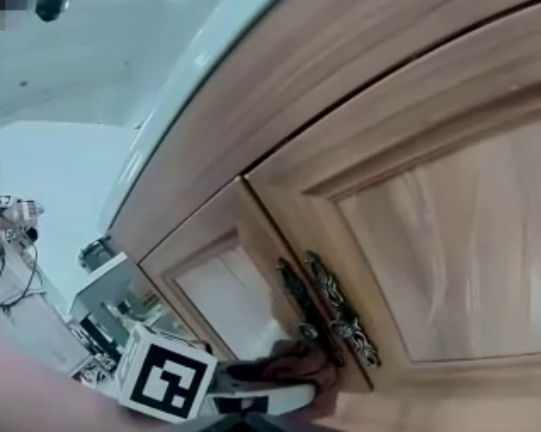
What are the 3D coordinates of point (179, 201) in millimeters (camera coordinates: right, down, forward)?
(-92, -17, 258)

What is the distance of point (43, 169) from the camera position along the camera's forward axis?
10.391 ft

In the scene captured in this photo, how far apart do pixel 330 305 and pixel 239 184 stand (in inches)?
5.11

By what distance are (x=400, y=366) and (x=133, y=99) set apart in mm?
7086

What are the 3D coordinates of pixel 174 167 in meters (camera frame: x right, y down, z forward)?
(-0.090, -0.049, 0.242)

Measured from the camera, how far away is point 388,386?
0.222 m

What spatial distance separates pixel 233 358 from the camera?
1.163ft

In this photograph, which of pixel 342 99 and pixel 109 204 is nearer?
pixel 342 99

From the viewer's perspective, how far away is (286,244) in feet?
0.714

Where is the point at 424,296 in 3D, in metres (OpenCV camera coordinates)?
(0.119, 0.055, 0.176)

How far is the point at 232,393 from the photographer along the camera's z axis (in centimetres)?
18.5

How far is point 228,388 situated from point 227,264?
5.03 inches

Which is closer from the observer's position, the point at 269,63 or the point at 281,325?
the point at 269,63

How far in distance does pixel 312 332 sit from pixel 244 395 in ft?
0.293

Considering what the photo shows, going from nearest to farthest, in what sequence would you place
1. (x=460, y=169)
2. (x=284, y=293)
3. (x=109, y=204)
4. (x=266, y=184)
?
(x=460, y=169)
(x=266, y=184)
(x=284, y=293)
(x=109, y=204)

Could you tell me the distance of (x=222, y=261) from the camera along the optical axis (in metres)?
0.270

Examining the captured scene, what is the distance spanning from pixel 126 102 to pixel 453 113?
6.995m

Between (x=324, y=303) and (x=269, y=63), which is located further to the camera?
(x=324, y=303)

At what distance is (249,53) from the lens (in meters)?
0.166

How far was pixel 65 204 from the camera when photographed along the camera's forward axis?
3.158 metres

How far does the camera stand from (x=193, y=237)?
0.274 meters

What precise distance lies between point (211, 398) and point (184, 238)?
0.174 meters

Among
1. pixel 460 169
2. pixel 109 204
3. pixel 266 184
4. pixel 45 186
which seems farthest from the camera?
pixel 45 186
